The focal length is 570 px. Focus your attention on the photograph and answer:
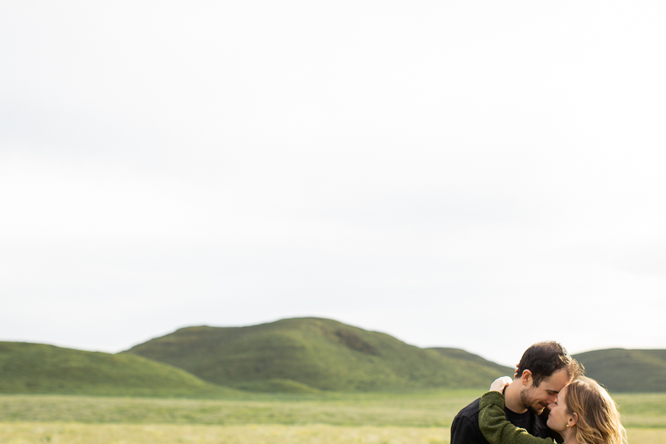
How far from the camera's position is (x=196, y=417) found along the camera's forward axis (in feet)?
184

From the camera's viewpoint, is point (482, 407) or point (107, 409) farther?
point (107, 409)

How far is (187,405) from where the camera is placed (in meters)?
74.5

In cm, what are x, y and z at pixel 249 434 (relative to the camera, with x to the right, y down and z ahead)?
(-527, 1347, 3576)

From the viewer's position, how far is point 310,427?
4503cm

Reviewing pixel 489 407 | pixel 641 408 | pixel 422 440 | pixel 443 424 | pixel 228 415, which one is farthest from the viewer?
pixel 641 408

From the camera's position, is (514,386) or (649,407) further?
(649,407)

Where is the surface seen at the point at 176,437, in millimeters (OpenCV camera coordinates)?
(-9081, 12580, 33101)

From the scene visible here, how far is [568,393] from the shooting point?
11.1 feet

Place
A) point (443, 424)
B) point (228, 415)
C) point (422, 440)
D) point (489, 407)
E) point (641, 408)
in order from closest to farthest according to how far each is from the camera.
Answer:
point (489, 407) < point (422, 440) < point (443, 424) < point (228, 415) < point (641, 408)

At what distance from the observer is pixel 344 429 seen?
40.9m

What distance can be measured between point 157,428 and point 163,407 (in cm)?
3141

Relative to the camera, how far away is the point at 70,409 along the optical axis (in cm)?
6042

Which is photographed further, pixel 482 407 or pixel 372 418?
pixel 372 418

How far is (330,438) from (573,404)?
32.8 metres

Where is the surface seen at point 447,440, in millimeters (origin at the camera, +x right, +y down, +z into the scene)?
(6705, 12757, 32621)

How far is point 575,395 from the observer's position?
336 cm

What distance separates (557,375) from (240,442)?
100 feet

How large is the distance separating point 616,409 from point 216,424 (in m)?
49.4

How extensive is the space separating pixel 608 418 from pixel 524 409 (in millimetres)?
499

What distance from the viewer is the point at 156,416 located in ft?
184

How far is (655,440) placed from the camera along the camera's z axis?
3184cm

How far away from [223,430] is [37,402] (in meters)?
41.0
